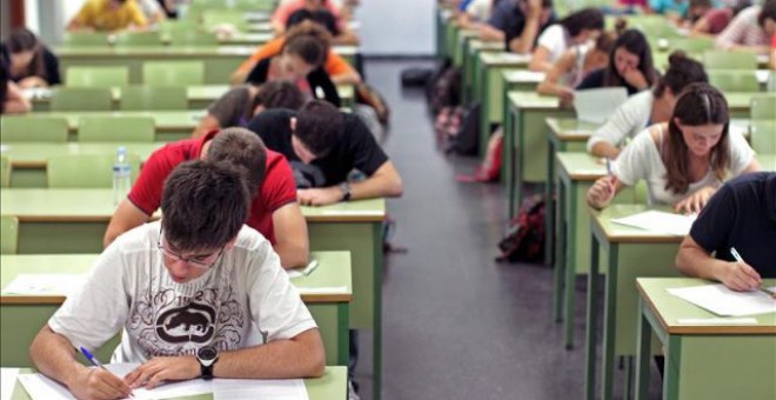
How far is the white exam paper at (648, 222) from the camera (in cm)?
465.6
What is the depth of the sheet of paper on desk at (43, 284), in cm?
398.2
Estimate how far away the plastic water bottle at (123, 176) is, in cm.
524.2
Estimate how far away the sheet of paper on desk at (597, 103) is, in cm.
661.3
